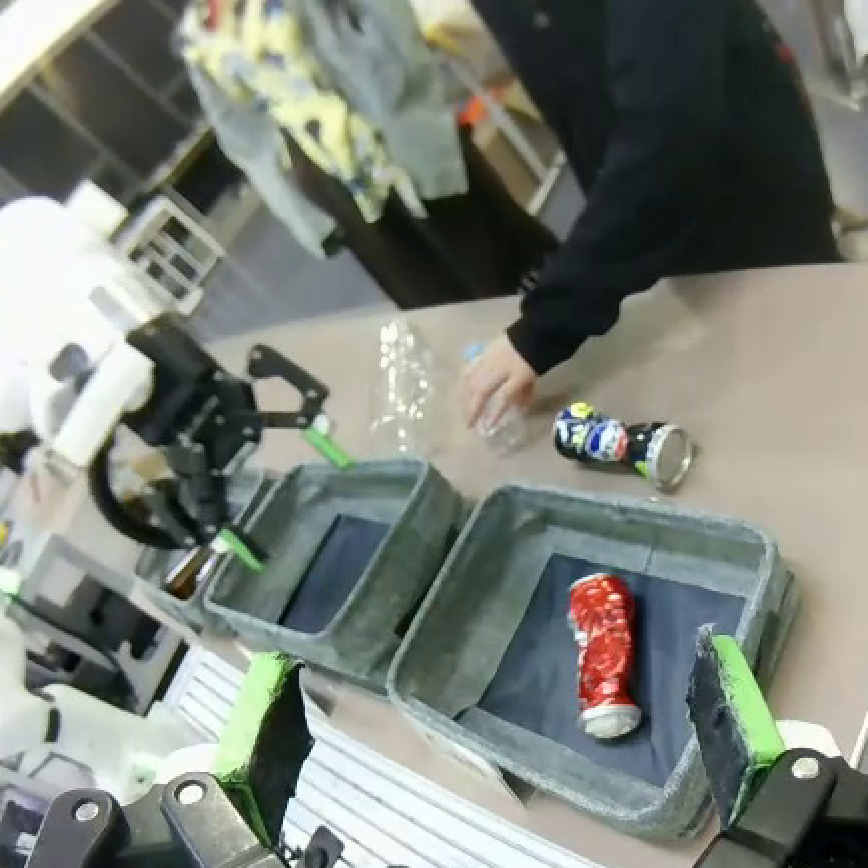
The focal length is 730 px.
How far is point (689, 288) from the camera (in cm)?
77.3
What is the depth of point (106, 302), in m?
0.459
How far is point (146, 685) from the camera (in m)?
2.486
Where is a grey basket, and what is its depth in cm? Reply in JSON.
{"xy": [459, 637], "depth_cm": 66.2}
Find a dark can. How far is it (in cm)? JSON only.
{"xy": [659, 449], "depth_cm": 61.2}
